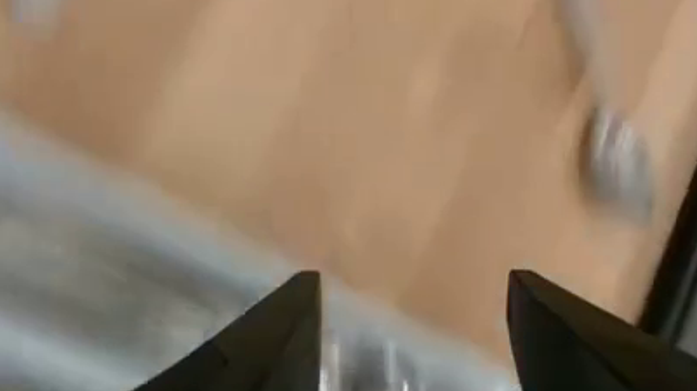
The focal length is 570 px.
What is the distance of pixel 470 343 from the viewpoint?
0.936 ft

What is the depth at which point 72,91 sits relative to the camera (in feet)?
0.683

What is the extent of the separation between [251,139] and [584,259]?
0.202 metres

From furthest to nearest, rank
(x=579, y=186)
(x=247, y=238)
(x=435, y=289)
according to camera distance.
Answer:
(x=579, y=186) > (x=435, y=289) > (x=247, y=238)

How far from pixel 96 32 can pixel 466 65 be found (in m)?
0.167

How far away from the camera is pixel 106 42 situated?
8.35 inches

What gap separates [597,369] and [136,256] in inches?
6.70

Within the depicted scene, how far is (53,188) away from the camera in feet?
0.631

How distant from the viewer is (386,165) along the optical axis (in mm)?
263

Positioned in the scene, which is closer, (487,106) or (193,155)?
(193,155)

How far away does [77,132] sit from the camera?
21.0 cm

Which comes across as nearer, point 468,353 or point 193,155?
point 193,155

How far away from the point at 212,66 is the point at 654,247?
280 millimetres

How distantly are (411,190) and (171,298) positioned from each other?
120 mm

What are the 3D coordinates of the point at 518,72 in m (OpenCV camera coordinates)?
(0.089, -0.064, 0.291)

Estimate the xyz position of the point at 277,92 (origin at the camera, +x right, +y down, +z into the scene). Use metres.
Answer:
(-0.030, -0.044, 0.240)

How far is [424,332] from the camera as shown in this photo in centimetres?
27.3

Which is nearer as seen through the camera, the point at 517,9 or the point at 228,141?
the point at 228,141

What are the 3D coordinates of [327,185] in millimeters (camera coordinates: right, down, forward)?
(-9, -5, 251)

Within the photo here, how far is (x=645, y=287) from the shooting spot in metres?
0.337

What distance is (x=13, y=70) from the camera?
0.200 metres

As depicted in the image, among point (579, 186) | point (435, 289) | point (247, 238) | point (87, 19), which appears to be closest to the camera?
point (87, 19)

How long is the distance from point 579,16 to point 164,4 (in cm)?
21.9
